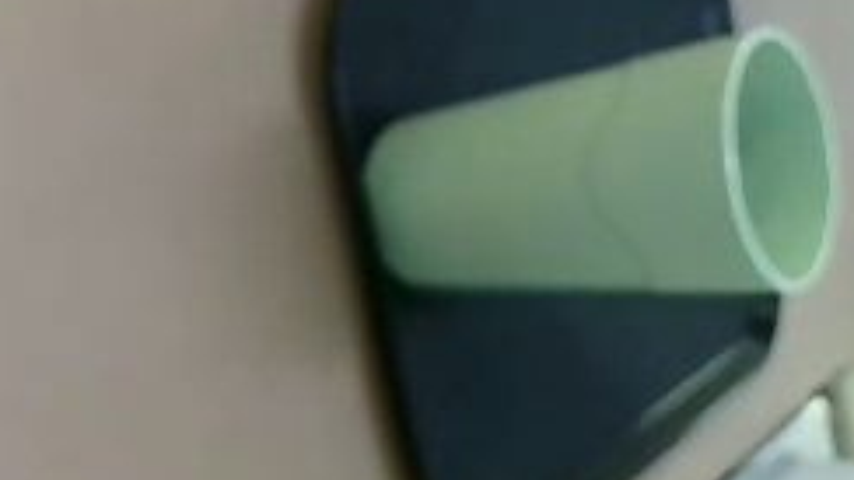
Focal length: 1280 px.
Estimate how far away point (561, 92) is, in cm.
43.6
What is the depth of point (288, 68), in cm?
45.2
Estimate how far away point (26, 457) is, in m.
0.340
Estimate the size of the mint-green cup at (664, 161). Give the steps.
Actual size: about 17.1 cm
Opposite edges: (369, 161), (834, 161)
Apparent size = 834 - 369 = 465 px
